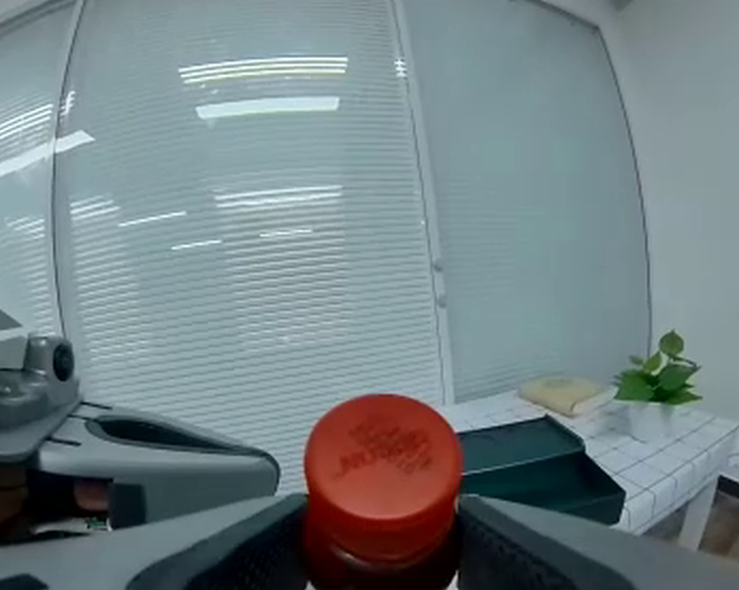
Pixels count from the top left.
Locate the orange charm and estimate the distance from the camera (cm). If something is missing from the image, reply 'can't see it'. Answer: can't see it
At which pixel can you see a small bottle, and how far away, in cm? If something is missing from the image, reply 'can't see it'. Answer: (380, 482), 6.7 cm
